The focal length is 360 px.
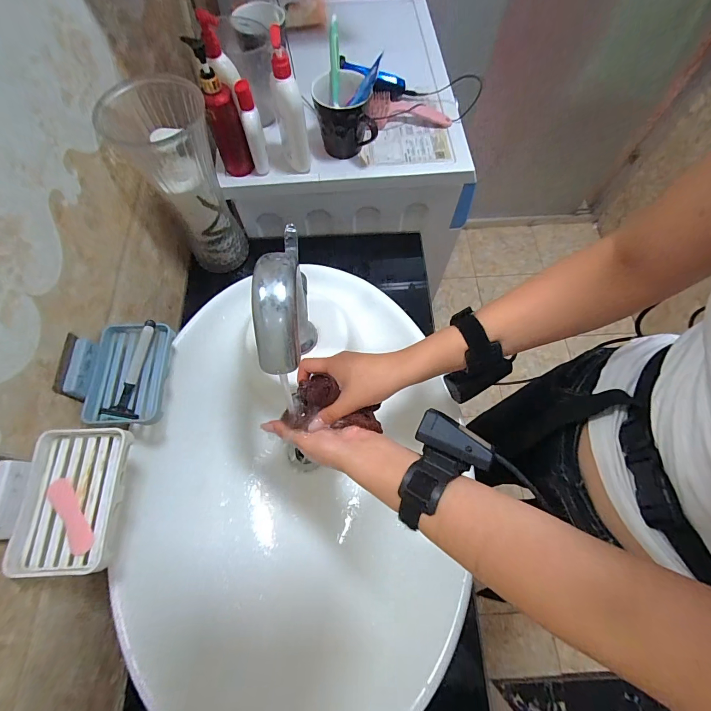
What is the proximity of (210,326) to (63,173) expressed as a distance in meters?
0.236

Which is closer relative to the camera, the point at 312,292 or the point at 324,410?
the point at 324,410

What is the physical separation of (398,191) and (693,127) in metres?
1.238

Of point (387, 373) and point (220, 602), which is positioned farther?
point (220, 602)

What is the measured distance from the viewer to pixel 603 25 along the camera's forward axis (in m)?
1.076

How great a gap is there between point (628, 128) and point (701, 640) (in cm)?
175.0

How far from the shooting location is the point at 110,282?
1.622 ft

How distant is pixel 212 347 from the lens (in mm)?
536

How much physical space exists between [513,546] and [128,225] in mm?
618

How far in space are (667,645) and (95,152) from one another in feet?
2.305

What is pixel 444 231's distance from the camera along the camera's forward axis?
79.4cm

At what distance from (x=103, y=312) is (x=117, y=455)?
20.6 cm

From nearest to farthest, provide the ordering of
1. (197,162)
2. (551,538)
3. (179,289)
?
(551,538) → (197,162) → (179,289)

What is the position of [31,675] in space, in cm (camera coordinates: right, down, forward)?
(-30.7, 30.2, 34.6)

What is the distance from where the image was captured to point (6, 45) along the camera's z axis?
348 millimetres

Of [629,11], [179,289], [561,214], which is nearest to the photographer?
[179,289]

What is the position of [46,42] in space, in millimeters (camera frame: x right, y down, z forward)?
(-346, -350, 400)

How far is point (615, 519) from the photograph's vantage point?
33.2 centimetres

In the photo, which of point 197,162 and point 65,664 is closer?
point 65,664

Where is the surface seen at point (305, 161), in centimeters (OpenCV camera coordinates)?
(-8.8, -34.1, 63.3)

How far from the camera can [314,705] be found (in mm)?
388

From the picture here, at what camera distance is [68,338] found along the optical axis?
0.407m

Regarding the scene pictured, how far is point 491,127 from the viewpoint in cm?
136.5
